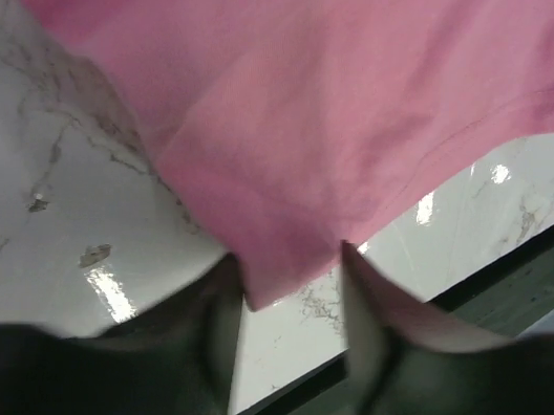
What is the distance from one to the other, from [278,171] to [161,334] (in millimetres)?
81

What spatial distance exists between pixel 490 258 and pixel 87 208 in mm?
254

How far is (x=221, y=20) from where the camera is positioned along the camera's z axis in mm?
107

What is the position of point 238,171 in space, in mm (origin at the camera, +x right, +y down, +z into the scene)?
(-12, -12, 135)

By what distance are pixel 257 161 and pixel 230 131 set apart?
1.5 cm

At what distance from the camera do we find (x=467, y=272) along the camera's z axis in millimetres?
267

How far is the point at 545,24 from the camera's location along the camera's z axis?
0.565 ft

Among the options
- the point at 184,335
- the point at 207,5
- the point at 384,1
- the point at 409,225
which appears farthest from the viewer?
the point at 409,225

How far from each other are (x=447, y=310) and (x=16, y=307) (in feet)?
0.84

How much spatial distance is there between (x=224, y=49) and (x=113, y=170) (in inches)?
1.83

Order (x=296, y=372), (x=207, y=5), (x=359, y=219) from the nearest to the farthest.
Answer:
1. (x=207, y=5)
2. (x=359, y=219)
3. (x=296, y=372)

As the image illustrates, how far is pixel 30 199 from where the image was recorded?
0.11m

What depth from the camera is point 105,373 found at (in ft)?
0.15

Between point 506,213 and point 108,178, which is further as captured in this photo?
point 506,213

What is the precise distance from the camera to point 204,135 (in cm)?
12.2

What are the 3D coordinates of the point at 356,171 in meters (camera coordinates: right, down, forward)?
(0.031, -0.014, 0.158)

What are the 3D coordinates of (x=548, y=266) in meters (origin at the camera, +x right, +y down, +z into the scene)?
(0.226, 0.050, 0.331)

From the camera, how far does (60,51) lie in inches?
3.88

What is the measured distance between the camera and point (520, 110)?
197 millimetres

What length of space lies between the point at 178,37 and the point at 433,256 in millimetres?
188

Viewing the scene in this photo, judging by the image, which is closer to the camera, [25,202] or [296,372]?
[25,202]

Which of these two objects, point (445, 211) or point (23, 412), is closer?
point (23, 412)

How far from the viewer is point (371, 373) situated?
0.08m
